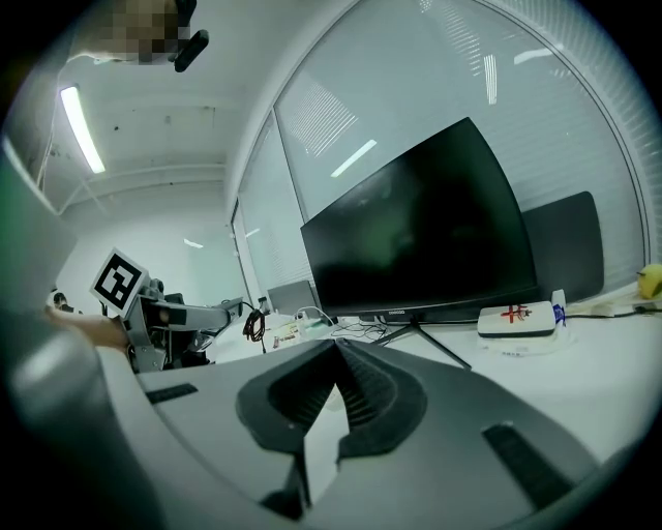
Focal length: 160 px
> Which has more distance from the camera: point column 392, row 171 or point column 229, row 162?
point column 229, row 162
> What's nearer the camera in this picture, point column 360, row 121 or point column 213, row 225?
point column 360, row 121
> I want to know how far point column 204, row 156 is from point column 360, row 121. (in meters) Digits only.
3.30
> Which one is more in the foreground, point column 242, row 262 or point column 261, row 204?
point column 261, row 204
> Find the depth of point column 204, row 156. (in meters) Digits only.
2.08
